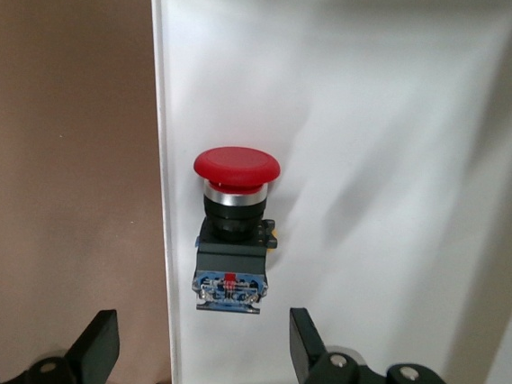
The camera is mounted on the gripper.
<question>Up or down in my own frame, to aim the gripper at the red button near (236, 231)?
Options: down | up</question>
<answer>up</answer>
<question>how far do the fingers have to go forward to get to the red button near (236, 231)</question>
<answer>0.009 m.</answer>
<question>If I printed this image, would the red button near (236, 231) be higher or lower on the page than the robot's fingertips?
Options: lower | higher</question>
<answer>higher</answer>
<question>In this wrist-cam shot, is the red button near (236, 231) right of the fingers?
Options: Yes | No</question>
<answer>Yes</answer>
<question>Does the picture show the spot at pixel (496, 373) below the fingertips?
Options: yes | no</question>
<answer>yes</answer>
